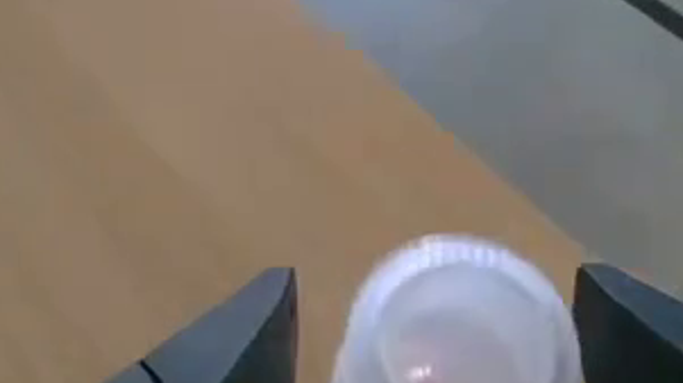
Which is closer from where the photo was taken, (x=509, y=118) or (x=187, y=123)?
(x=187, y=123)

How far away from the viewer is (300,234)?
0.17 metres

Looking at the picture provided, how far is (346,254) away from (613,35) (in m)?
1.59

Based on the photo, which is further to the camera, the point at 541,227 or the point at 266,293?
the point at 541,227

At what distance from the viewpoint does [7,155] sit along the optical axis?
0.18 m

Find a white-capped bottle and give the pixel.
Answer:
(457, 361)

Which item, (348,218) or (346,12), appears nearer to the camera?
(348,218)

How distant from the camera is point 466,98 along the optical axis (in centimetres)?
147.9

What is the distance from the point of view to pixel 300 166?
184 mm

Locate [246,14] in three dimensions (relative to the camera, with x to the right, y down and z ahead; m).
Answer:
(-0.027, -0.051, 0.211)

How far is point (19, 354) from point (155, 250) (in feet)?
0.11

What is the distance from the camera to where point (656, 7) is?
1657 millimetres

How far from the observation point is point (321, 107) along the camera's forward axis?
0.19 meters

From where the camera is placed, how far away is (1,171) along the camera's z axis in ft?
0.58

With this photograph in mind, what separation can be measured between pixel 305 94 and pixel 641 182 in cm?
131.9

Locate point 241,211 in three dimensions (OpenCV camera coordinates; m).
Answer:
(-0.023, 0.005, 0.175)

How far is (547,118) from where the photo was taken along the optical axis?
145.9 centimetres
